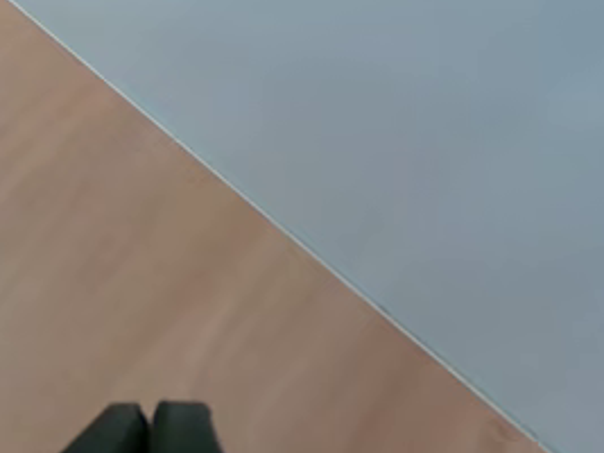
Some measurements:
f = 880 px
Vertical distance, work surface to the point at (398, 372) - 0 cm
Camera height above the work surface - 36 cm
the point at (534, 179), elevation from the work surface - 15 cm
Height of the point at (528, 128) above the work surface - 17 cm
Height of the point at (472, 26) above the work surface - 19 cm
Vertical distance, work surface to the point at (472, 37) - 18 cm
